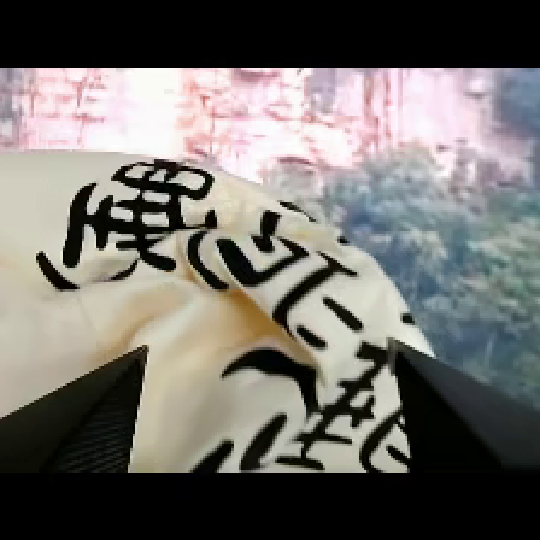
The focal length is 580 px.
What's the distance from my viewpoint to the spot at pixel (507, 114)? Reply in plain English.
Answer:
Relative to the camera, the spot at pixel (507, 114) sits at a depth of 23.1 centimeters.
Could you work out the distance between the spot at pixel (259, 174) and the spot at pixel (382, 124)? Reply in plain English.
Answer:
The 3D distance between the spot at pixel (259, 174) and the spot at pixel (382, 124) comes to 5.4 centimeters.
The spot at pixel (442, 326) — depth? Reply in plain English.
Answer:
In this image, the depth of the spot at pixel (442, 326) is roughly 24.8 centimeters.
Along the viewing direction, how far away is the spot at pixel (382, 124)? Reply in plain English.
Answer:
In this image, the depth of the spot at pixel (382, 124) is roughly 23.7 centimeters.
Estimate the camera's range to the spot at pixel (259, 174). Reply in plain English.
Answer:
Relative to the camera, the spot at pixel (259, 174) sits at a depth of 24.5 centimeters.
What's the 3D distance the spot at pixel (273, 83) to the spot at pixel (466, 184)? Reply in plain English.
Answer:
The spot at pixel (273, 83) and the spot at pixel (466, 184) sit about 8.9 centimeters from each other.
